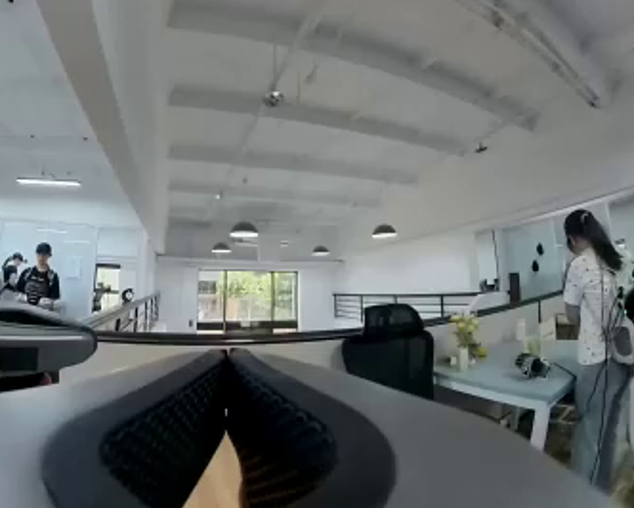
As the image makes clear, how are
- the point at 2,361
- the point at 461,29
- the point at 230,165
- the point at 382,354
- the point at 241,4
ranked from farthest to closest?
the point at 230,165 > the point at 461,29 > the point at 241,4 > the point at 382,354 > the point at 2,361

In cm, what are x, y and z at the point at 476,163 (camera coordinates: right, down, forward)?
(327.4, -170.6, 560.0)

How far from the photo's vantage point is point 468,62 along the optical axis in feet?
10.002

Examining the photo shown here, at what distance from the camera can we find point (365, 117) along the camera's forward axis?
14.460 ft

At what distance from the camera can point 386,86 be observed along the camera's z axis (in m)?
3.606

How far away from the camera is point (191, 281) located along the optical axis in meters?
5.854

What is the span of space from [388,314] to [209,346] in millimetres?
914

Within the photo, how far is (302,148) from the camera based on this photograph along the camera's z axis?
505.9 centimetres

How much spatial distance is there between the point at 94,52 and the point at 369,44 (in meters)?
2.892

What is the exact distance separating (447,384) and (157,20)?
3.465 meters

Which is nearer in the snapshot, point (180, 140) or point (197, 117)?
point (197, 117)

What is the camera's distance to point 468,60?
9.860ft

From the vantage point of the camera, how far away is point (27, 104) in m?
2.356

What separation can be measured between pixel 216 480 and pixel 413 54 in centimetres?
391.7

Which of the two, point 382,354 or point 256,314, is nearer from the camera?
point 382,354

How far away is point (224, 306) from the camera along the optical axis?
5896 mm

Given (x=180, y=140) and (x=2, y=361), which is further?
(x=180, y=140)

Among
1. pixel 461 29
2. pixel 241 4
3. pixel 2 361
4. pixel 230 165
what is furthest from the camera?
pixel 230 165

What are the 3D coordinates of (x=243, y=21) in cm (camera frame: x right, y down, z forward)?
(-57.5, -219.2, 215.9)

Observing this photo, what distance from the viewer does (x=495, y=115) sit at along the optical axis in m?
3.955

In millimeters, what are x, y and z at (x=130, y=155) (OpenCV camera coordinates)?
(-1319, -704, 1703)

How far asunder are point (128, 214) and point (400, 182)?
19.461ft

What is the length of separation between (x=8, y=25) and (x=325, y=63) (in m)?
3.597
